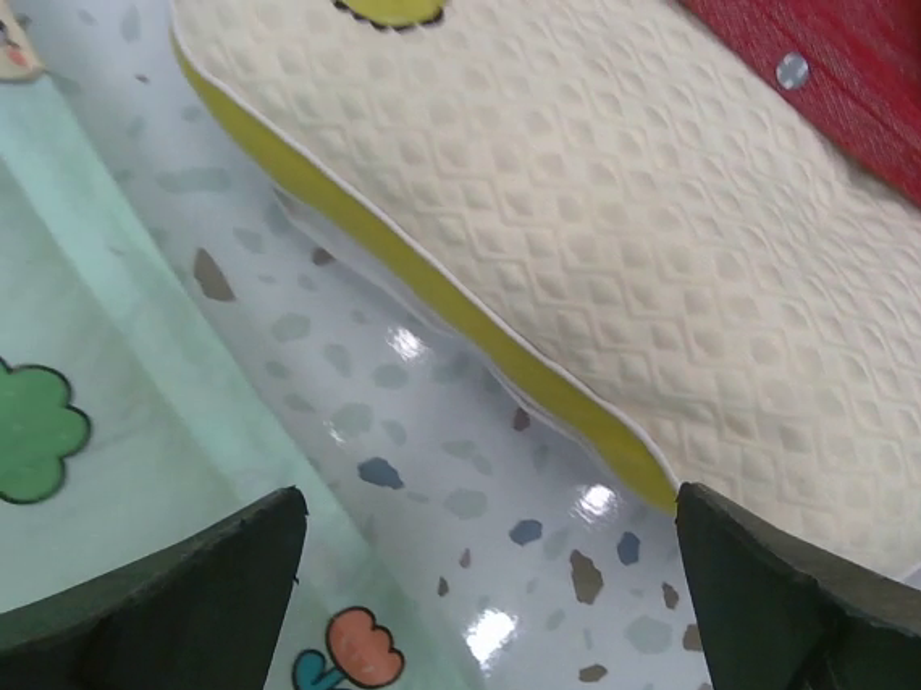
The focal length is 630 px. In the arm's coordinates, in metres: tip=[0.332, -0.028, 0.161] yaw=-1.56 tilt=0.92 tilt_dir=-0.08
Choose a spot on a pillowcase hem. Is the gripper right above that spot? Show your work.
Pillowcase hem: at (920, 112)
Where the gripper would land: (469, 468)
Gap right in the image ≈ 0.174 m
Gap up in the image ≈ 0.143 m
Image right, in the arm's axes = (cos(yaw), sin(yaw)) = (cos(-1.56), sin(-1.56)) = (0.011, -1.000)
Image up, in the arm's axes = (-sin(yaw), cos(yaw)) = (1.000, 0.011)
Move = gap right × image right + gap up × image up = 0.174 × (0.011, -1.000) + 0.143 × (1.000, 0.011) = (0.145, -0.172) m
Goal = tip + move = (0.332, -0.028) + (0.145, -0.172) = (0.477, -0.200) m
Distance to move = √(0.145² + (-0.172)²) = 0.225 m
Lined up (within 0.02 m)? 0.225 ≥ 0.02, so no
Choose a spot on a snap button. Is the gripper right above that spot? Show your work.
Snap button: at (792, 68)
Where the gripper would land: (469, 468)
Gap right in the image ≈ 0.120 m
Gap up in the image ≈ 0.156 m
Image right, in the arm's axes = (cos(yaw), sin(yaw)) = (cos(-1.56), sin(-1.56)) = (0.011, -1.000)
Image up, in the arm's axes = (-sin(yaw), cos(yaw)) = (1.000, 0.011)
Move = gap right × image right + gap up × image up = 0.120 × (0.011, -1.000) + 0.156 × (1.000, 0.011) = (0.157, -0.118) m
Goal = tip + move = (0.332, -0.028) + (0.157, -0.118) = (0.489, -0.146) m
Distance to move = √(0.157² + (-0.118)²) = 0.196 m
Lined up (within 0.02 m)? 0.196 ≥ 0.02, so no
